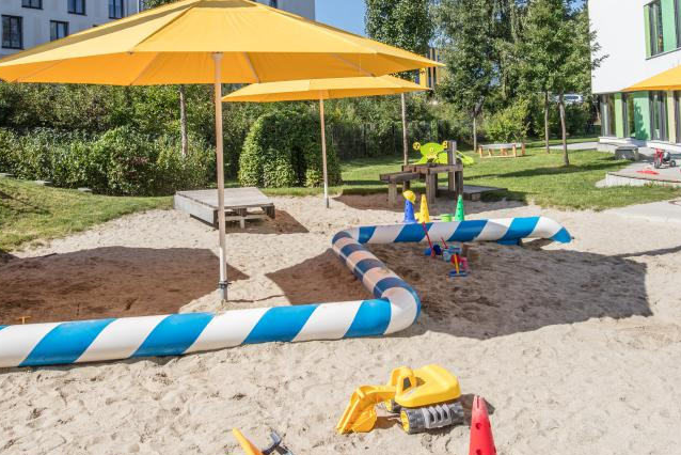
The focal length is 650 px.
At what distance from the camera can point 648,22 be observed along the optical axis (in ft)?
94.3

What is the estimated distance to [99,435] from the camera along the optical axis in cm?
395

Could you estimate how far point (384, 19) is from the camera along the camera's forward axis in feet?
81.9

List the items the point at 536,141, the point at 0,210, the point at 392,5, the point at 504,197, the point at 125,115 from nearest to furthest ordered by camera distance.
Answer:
the point at 0,210, the point at 504,197, the point at 125,115, the point at 392,5, the point at 536,141

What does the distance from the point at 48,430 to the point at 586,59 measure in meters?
26.8

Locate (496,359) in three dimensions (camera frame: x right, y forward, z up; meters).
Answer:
(1.24, 5.35, -1.04)

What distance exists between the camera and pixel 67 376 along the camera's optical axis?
486 centimetres

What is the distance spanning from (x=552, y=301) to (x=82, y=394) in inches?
186

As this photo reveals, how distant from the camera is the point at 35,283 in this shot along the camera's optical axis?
766 centimetres

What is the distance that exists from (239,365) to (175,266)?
3.70 metres

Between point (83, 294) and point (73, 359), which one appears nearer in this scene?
point (73, 359)

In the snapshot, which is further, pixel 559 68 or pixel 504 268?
pixel 559 68

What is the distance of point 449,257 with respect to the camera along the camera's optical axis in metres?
8.39

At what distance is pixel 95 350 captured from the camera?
499 centimetres

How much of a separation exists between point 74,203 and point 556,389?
1081cm

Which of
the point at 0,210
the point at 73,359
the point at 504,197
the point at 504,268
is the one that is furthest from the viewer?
the point at 504,197

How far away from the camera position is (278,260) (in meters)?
8.90

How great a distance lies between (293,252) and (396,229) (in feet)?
5.03

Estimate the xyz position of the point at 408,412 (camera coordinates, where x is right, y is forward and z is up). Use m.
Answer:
(0.41, 4.08, -1.12)

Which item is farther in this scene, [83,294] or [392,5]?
[392,5]

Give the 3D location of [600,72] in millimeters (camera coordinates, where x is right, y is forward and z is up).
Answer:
(13291, 34044, 8024)

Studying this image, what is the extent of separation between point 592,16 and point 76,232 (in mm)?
32314

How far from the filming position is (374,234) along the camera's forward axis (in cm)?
944
